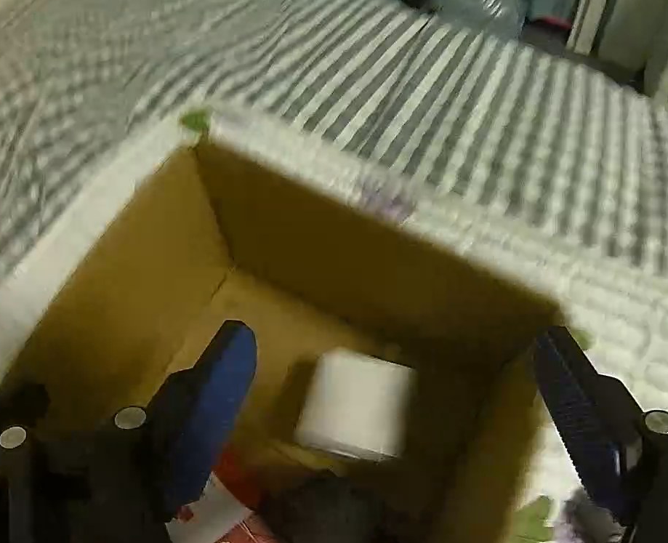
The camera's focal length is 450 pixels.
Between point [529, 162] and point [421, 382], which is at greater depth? point [529, 162]
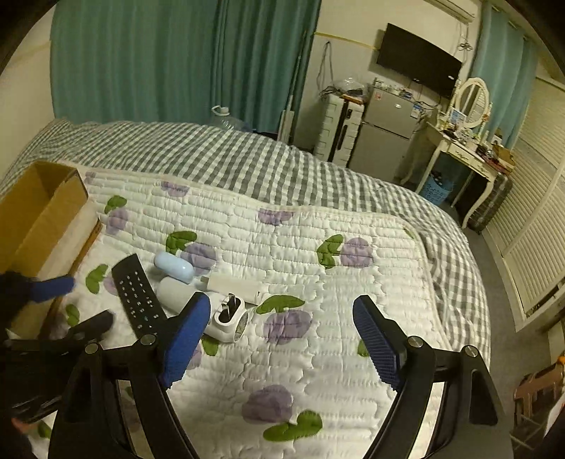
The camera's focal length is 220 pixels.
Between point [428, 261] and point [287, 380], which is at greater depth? point [428, 261]
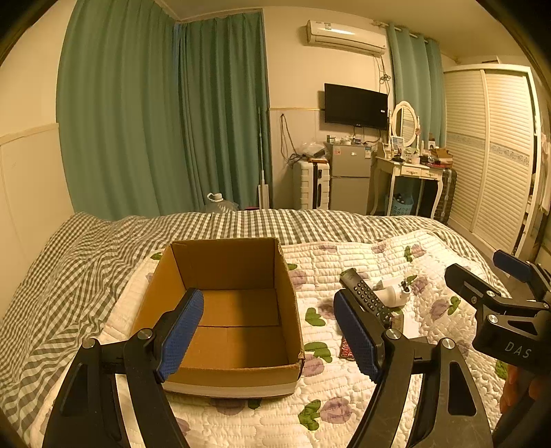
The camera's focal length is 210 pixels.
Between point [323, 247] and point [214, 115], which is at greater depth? point [214, 115]
